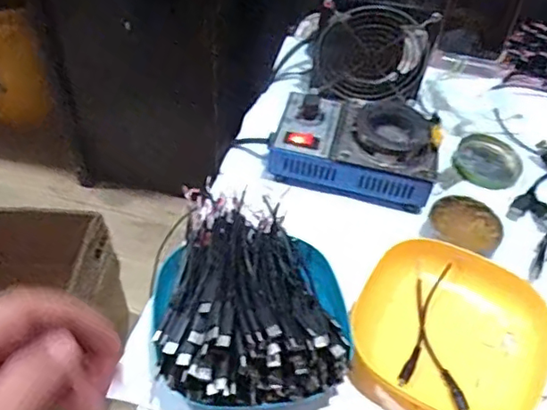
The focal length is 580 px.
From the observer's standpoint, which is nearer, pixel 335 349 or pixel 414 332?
pixel 335 349

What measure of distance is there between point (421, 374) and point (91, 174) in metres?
0.97

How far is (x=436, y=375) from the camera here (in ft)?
1.37

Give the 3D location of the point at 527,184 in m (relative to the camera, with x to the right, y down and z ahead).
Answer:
(0.246, -0.019, 0.558)

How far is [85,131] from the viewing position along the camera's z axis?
117.7 centimetres

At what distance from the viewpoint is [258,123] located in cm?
61.2

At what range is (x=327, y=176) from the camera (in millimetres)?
524

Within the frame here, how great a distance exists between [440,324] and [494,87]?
32.6 centimetres

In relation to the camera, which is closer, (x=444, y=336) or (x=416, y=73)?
(x=444, y=336)

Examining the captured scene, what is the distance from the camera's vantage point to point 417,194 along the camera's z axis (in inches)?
20.31

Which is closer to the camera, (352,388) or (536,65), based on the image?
(352,388)

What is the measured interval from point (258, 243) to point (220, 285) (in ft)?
0.17

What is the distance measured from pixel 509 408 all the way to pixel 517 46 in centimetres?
45.4

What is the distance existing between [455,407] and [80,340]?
26.5cm

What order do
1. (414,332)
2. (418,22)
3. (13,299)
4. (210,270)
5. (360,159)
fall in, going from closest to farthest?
(13,299) → (210,270) → (414,332) → (360,159) → (418,22)

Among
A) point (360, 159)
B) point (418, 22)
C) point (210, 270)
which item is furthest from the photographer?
point (418, 22)

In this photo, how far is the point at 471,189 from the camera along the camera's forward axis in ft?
1.85

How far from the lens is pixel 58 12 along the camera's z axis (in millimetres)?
935

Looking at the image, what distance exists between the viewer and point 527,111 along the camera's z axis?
637 mm

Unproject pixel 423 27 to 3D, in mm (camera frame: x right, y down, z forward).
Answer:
(148, -176, 569)

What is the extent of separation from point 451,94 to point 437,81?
0.02m

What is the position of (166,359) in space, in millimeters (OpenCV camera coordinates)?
(-69, 99, 369)

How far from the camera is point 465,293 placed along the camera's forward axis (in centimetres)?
46.6
